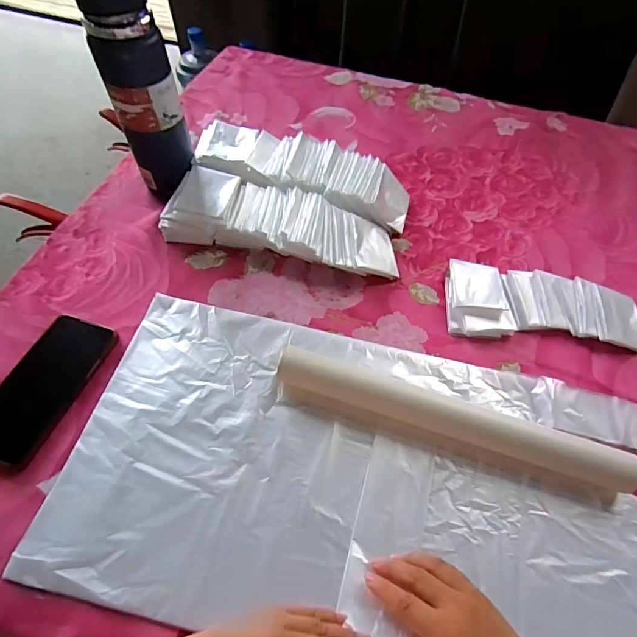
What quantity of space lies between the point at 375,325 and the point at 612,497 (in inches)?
11.79

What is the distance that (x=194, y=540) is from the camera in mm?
355

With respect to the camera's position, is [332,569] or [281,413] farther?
[281,413]

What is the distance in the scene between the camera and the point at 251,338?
47.1 cm

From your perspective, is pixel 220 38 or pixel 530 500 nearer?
pixel 530 500

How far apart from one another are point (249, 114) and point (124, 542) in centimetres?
64.8

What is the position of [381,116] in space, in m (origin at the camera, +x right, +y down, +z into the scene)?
(0.110, -0.337, 0.720)

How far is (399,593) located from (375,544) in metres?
0.056

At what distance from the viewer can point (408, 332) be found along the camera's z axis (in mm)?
482

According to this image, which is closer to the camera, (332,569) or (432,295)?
(332,569)

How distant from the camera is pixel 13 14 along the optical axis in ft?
6.865

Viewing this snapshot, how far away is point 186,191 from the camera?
0.544 meters

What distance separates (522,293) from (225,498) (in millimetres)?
417

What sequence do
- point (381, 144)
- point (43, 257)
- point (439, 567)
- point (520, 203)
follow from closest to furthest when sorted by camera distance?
point (439, 567) → point (43, 257) → point (520, 203) → point (381, 144)

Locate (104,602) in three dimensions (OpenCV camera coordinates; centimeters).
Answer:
(-17.7, 23.7, 33.0)

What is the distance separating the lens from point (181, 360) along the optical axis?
0.457 meters

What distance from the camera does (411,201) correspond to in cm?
60.3

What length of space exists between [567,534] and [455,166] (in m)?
0.534

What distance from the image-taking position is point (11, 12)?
6.932 feet

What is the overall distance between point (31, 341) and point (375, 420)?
393 mm

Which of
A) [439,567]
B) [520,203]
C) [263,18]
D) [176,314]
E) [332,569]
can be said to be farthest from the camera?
[263,18]

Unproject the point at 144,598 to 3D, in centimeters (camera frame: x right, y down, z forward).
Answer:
(-14.5, 23.5, 33.0)

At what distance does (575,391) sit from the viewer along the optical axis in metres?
0.425
